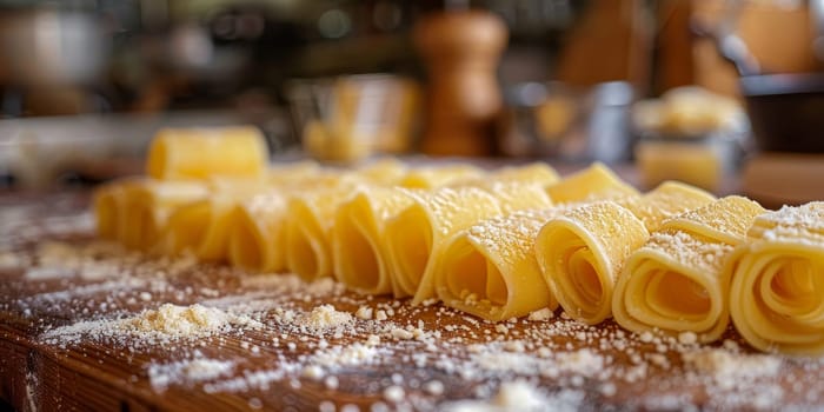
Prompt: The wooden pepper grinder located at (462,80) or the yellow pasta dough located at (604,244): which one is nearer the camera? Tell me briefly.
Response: That would be the yellow pasta dough.

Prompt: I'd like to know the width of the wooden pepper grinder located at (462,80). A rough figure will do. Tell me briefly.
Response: About 63 mm.

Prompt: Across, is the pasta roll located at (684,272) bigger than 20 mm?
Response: yes

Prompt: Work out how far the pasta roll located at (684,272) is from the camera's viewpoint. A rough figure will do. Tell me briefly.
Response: 345 mm.

